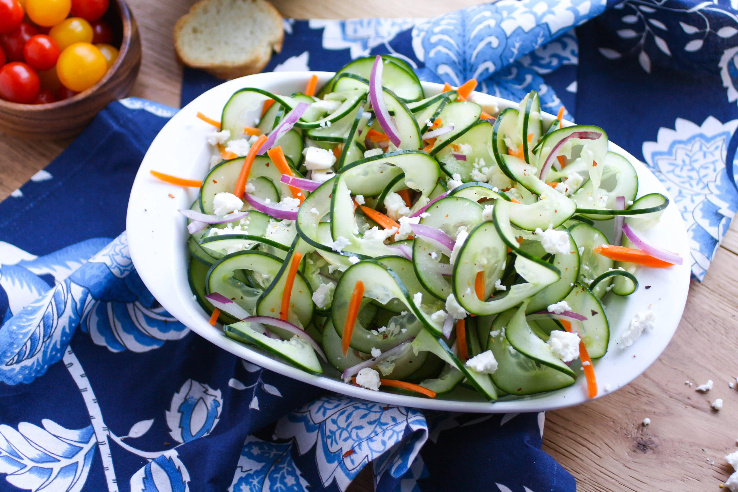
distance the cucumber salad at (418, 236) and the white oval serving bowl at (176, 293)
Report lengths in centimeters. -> About 13.2 centimeters apart.
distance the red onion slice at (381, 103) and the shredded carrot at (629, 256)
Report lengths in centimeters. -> About 15.7 centimeters apart.
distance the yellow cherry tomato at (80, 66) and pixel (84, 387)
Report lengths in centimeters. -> About 20.9 centimeters apart.
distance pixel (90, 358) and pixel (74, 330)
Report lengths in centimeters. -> About 2.0 centimeters apart.
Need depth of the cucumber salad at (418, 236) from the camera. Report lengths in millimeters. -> It's roughly 320 millimeters from the lens.
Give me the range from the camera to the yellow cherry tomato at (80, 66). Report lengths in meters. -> Estimated at 0.429 meters.
